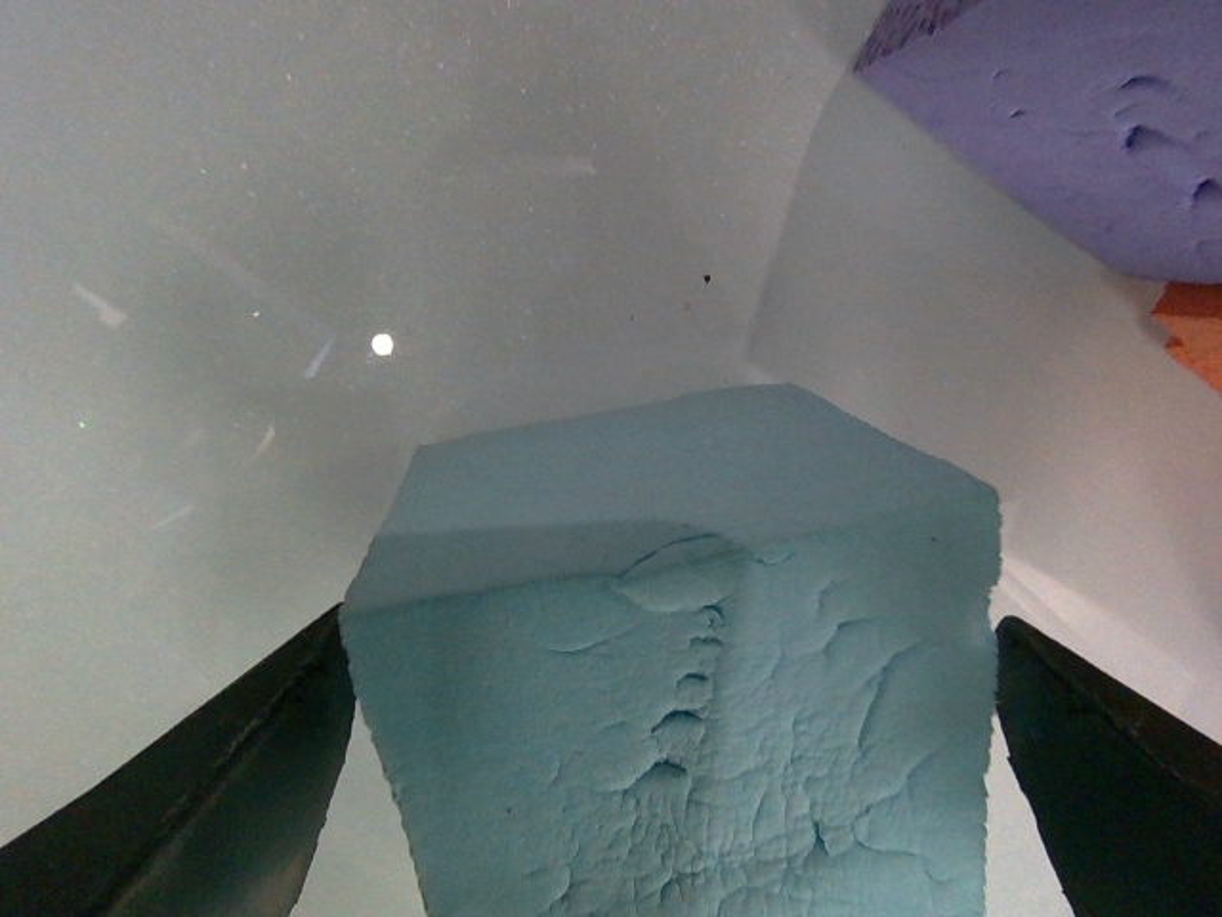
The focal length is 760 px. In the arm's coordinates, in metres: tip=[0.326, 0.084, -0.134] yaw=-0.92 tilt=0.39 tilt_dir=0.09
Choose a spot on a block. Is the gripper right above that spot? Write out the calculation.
Block: at (673, 650)
Spot straight below the gripper: (671, 638)
Offset right in the image ≈ -0.008 m
Offset up in the image ≈ 0.011 m
Image right, in the arm's axes = (cos(yaw), sin(yaw)) = (cos(-0.92), sin(-0.92)) = (0.606, -0.796)
Image up, in the arm's axes = (-sin(yaw), cos(yaw)) = (0.796, 0.606)
Move = offset right × image right + offset up × image up = -0.008 × (0.606, -0.796) + 0.011 × (0.796, 0.606) = (0.004, 0.013) m
New position = tip + move = (0.326, 0.084) + (0.004, 0.013) = (0.330, 0.097) m
Distance to move = √(0.004² + 0.013²) = 0.014 m
Lined up (within 0.02 m)? 0.014 < 0.02, so yes
